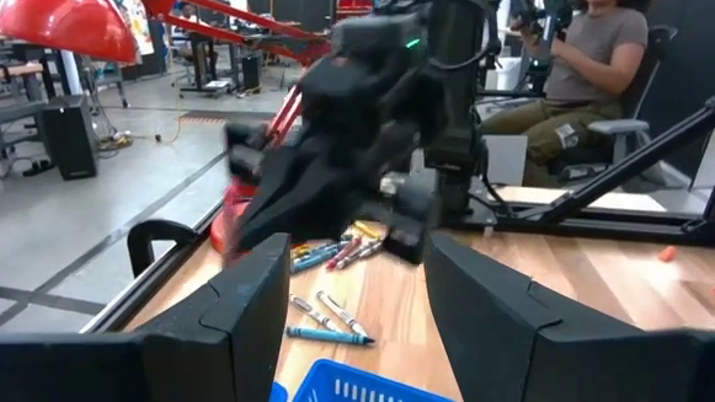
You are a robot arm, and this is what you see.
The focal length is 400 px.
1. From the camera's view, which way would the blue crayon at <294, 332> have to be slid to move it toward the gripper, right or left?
right
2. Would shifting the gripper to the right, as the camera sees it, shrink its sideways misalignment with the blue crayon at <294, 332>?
no
